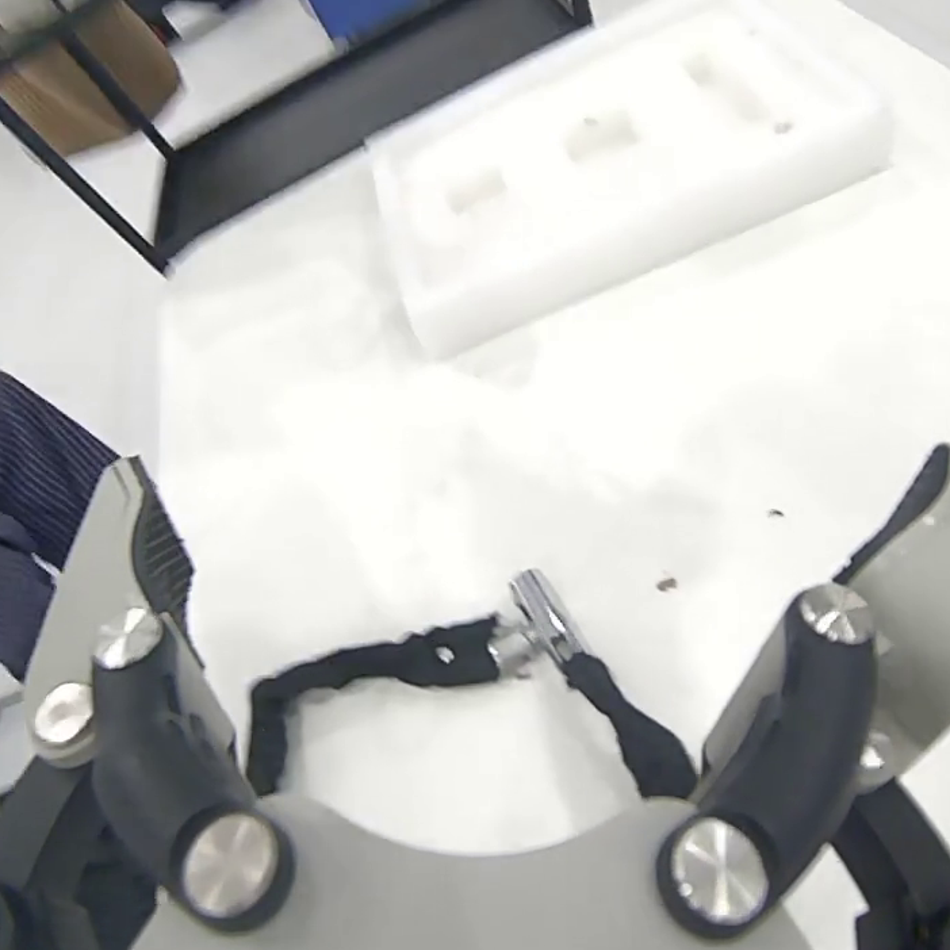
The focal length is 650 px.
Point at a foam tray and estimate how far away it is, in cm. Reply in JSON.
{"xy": [628, 165], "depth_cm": 40.2}
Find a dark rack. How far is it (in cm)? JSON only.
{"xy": [417, 30], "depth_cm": 107.9}
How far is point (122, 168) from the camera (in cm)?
193.9
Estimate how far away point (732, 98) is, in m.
0.404
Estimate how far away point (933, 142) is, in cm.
37.2
